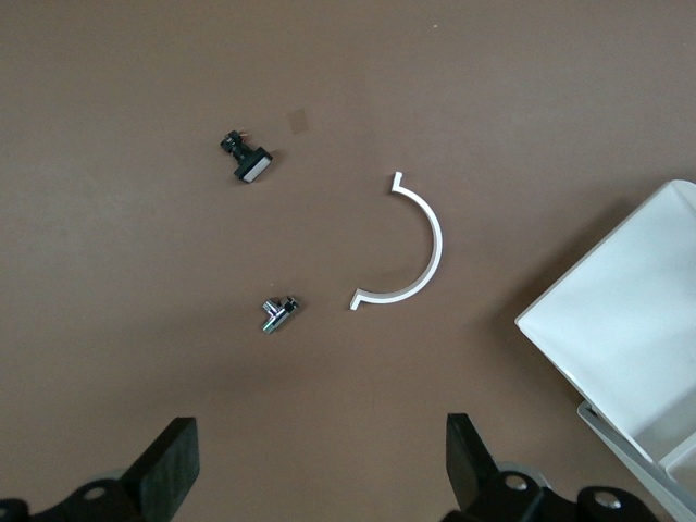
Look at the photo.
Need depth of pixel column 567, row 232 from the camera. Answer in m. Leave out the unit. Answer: 0.58
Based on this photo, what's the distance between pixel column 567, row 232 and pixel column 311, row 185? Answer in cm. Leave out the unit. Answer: 36
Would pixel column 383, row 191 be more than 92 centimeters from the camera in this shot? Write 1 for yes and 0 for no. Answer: 0
